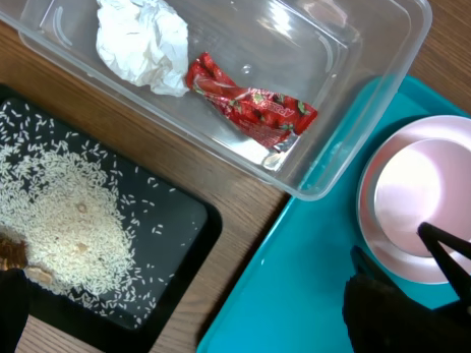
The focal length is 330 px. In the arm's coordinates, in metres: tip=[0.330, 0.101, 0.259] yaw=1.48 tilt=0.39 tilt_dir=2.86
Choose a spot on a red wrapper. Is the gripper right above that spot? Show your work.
Red wrapper: pixel (270, 115)
Spot straight below the gripper: (168, 183)
Error right in the image ≈ 0.093 m
Error up in the image ≈ 0.070 m
Image right, in the arm's axes = (cos(yaw), sin(yaw)) = (cos(1.48), sin(1.48)) = (0.091, 0.996)
Image up, in the arm's axes = (-sin(yaw), cos(yaw)) = (-0.996, 0.091)
Move = error right * image right + error up * image up = 0.093 * (0.091, 0.996) + 0.070 * (-0.996, 0.091) = (-0.061, 0.099) m
Target = tip + move = (0.330, 0.101) + (-0.061, 0.099) = (0.269, 0.200) m
Distance to move = sqrt((-0.061)^2 + 0.099^2) = 0.116 m
Lined up (within 0.02 m)? 0.116 >= 0.02, so no
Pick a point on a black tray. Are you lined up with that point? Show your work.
Black tray: pixel (174, 251)
Spot straight below the gripper: (168, 183)
Error right in the image ≈ 0.007 m
Error up in the image ≈ -0.076 m
Image right, in the arm's axes = (cos(yaw), sin(yaw)) = (cos(1.48), sin(1.48)) = (0.091, 0.996)
Image up, in the arm's axes = (-sin(yaw), cos(yaw)) = (-0.996, 0.091)
Move = error right * image right + error up * image up = 0.007 * (0.091, 0.996) + (-0.076) * (-0.996, 0.091) = (0.076, 0.000) m
Target = tip + move = (0.330, 0.101) + (0.076, 0.000) = (0.406, 0.101) m
Distance to move = sqrt(0.076^2 + 0.000^2) = 0.076 m
Lined up (within 0.02 m)? 0.076 >= 0.02, so no
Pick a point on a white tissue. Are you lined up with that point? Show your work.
White tissue: pixel (142, 27)
Spot straight below the gripper: (168, 183)
Error right in the image ≈ -0.026 m
Error up in the image ≈ 0.150 m
Image right, in the arm's axes = (cos(yaw), sin(yaw)) = (cos(1.48), sin(1.48)) = (0.091, 0.996)
Image up, in the arm's axes = (-sin(yaw), cos(yaw)) = (-0.996, 0.091)
Move = error right * image right + error up * image up = -0.026 * (0.091, 0.996) + 0.150 * (-0.996, 0.091) = (-0.152, -0.012) m
Target = tip + move = (0.330, 0.101) + (-0.152, -0.012) = (0.178, 0.089) m
Distance to move = sqrt((-0.152)^2 + (-0.012)^2) = 0.152 m
Lined up (within 0.02 m)? 0.152 >= 0.02, so no
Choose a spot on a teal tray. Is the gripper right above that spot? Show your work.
Teal tray: pixel (279, 316)
Spot straight below the gripper: (168, 183)
Error right in the image ≈ 0.127 m
Error up in the image ≈ -0.154 m
Image right, in the arm's axes = (cos(yaw), sin(yaw)) = (cos(1.48), sin(1.48)) = (0.091, 0.996)
Image up, in the arm's axes = (-sin(yaw), cos(yaw)) = (-0.996, 0.091)
Move = error right * image right + error up * image up = 0.127 * (0.091, 0.996) + (-0.154) * (-0.996, 0.091) = (0.165, 0.112) m
Target = tip + move = (0.330, 0.101) + (0.165, 0.112) = (0.495, 0.213) m
Distance to move = sqrt(0.165^2 + 0.112^2) = 0.199 m
Lined up (within 0.02 m)? 0.199 >= 0.02, so no
